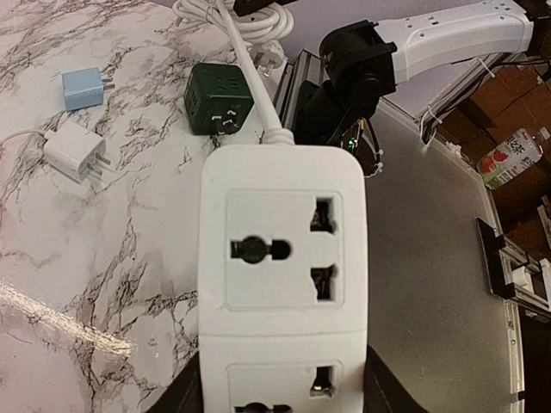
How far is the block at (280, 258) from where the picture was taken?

Looks like 3.1 inches.

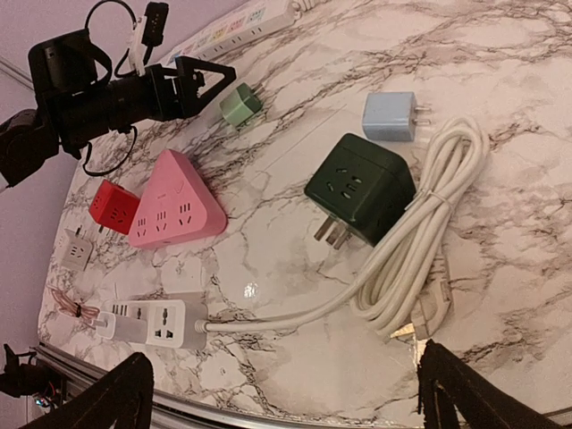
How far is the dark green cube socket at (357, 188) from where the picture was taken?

Looks like 7.7 inches.

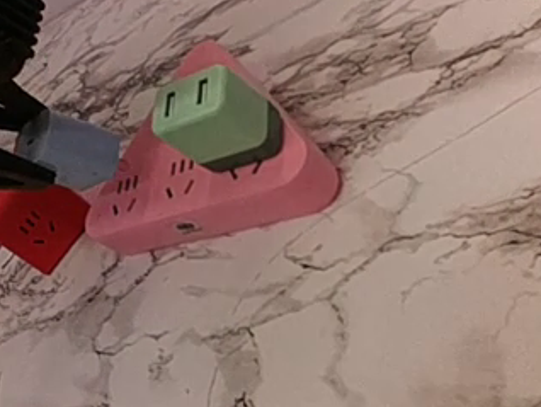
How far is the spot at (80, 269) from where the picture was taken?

Looks like 14.5 inches.

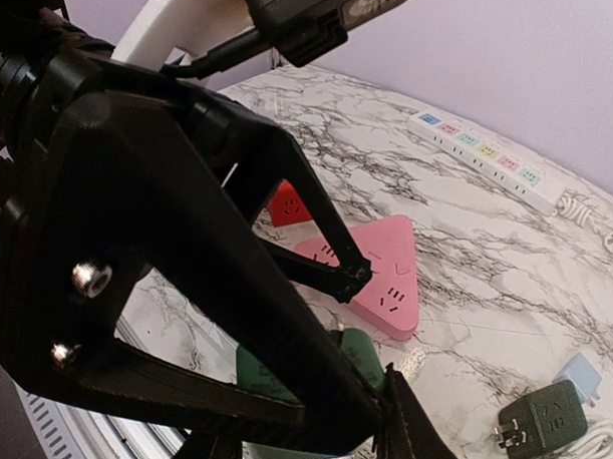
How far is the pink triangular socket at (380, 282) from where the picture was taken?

Looks like 13.1 inches.

